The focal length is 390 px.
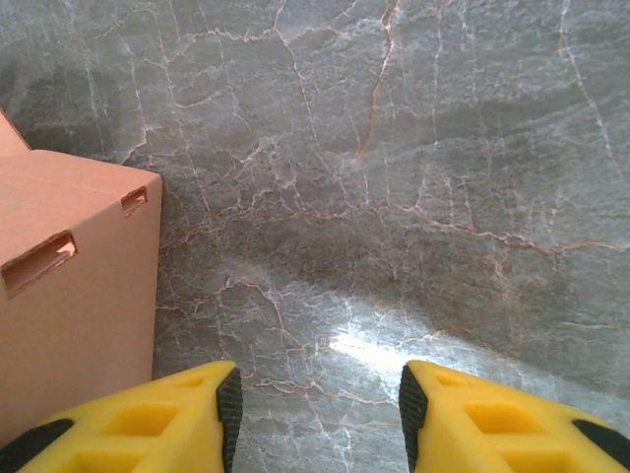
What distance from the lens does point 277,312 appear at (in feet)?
0.415

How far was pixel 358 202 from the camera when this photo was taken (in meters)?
0.109

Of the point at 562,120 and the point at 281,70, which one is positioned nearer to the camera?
the point at 562,120

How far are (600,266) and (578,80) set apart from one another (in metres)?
0.043

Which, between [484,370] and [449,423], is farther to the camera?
[484,370]

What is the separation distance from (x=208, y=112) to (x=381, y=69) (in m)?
0.056

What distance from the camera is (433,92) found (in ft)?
0.315

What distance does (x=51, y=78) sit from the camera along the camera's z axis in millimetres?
144

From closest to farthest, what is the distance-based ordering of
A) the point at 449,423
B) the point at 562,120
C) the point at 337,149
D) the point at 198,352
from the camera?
the point at 449,423 → the point at 562,120 → the point at 337,149 → the point at 198,352

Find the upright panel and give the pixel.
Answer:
(74,286)

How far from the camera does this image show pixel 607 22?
8.1cm

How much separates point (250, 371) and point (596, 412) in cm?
10.2

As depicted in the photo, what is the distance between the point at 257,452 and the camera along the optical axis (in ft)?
0.466

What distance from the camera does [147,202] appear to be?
123 millimetres

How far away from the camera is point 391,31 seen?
0.097 m

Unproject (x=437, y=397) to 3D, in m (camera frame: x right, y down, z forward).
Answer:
(0.022, 0.031, 0.071)

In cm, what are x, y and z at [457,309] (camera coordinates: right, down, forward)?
(3.8, 2.1, 10.5)
